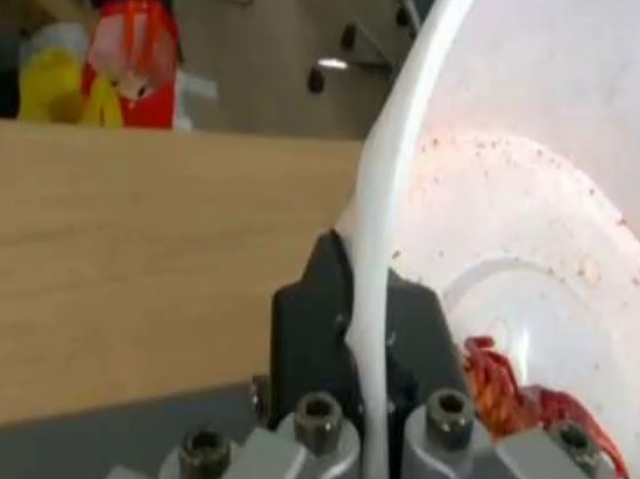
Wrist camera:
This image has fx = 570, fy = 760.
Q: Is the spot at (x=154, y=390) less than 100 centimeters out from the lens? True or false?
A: true
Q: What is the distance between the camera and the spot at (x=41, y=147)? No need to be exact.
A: The depth is 57 centimeters.
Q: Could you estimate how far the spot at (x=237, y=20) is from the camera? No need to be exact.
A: Around 224 centimeters.
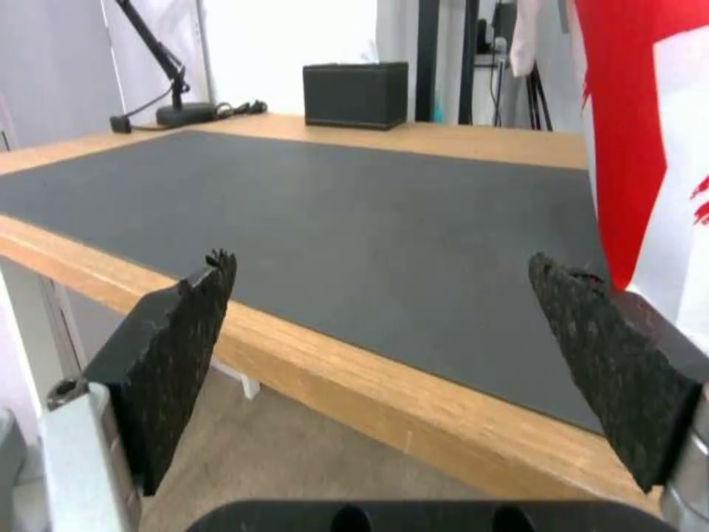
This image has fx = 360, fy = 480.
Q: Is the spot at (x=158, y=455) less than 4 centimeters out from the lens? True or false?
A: false
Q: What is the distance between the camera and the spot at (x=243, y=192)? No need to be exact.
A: The depth is 51 centimeters.
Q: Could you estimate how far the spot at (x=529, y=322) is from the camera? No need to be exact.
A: Around 26 centimeters.
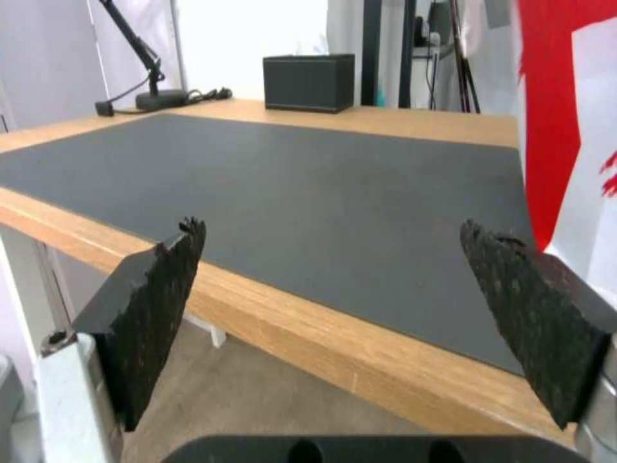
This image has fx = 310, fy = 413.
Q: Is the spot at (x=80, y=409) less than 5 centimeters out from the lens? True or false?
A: false
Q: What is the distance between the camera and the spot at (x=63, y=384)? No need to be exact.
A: The depth is 7 centimeters.
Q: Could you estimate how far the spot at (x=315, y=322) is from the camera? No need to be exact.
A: Around 23 centimeters.
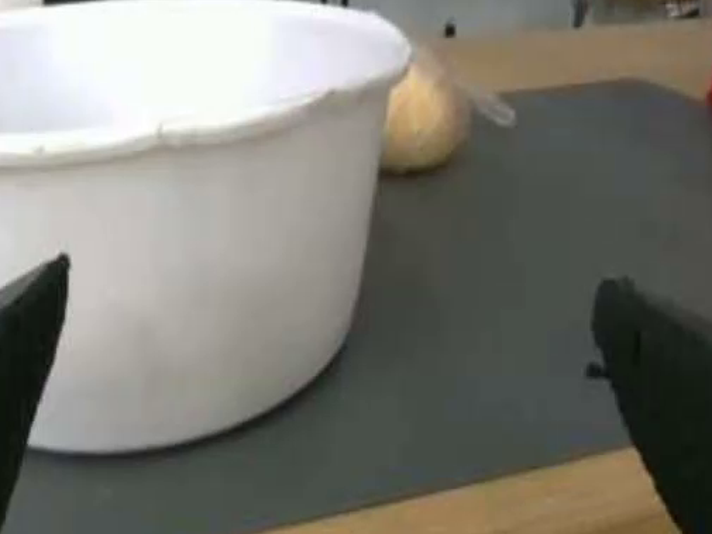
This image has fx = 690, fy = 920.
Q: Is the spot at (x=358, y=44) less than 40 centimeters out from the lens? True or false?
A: true
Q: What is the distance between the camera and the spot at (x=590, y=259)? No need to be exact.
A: The depth is 39 centimeters.
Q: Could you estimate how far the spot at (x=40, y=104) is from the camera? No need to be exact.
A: Around 35 centimeters.
